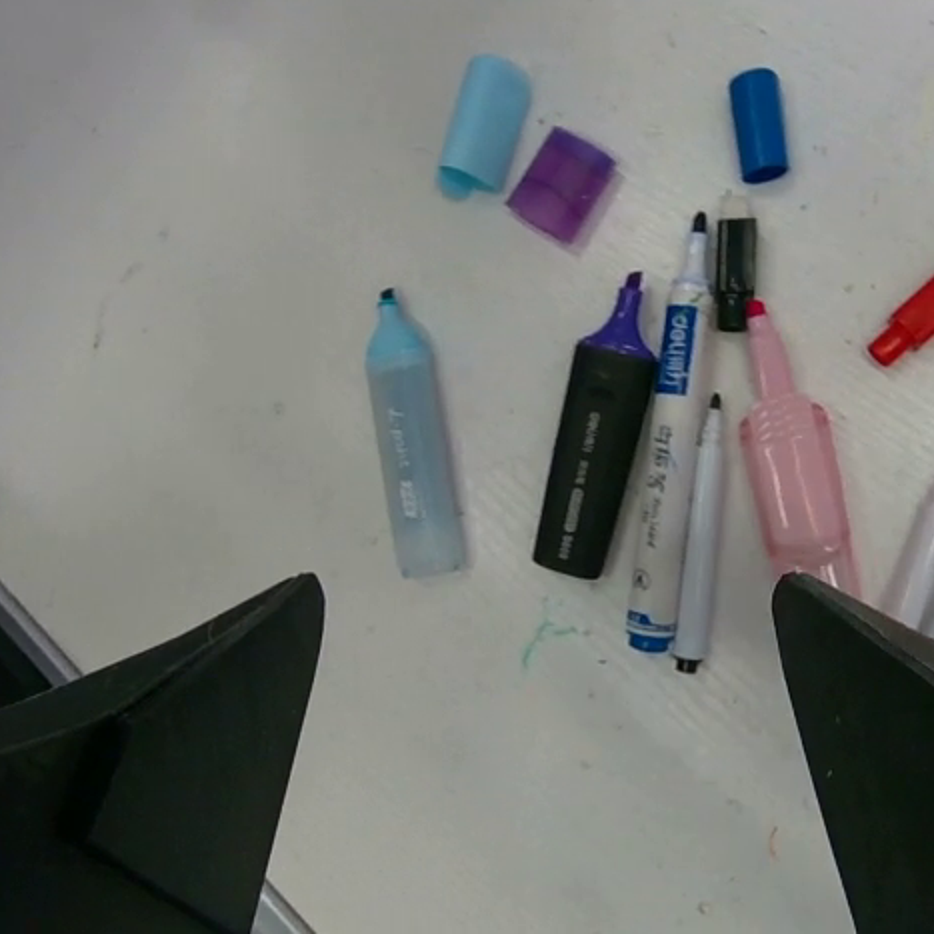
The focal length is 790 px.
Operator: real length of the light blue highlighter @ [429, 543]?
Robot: The longest measurement of the light blue highlighter @ [429, 543] is around 10.1 centimetres.
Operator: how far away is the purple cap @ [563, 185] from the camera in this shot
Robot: Measured from the camera, the purple cap @ [563, 185] is 25.5 centimetres away.
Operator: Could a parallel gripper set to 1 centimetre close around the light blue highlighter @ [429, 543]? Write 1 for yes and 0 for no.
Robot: 0
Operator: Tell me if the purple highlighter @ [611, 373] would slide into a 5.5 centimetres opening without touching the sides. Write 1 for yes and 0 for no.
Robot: 1
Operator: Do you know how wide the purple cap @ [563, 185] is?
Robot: The physical width of the purple cap @ [563, 185] comes out to 2.5 centimetres.
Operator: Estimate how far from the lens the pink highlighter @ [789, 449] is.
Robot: The depth of the pink highlighter @ [789, 449] is 23.2 centimetres.
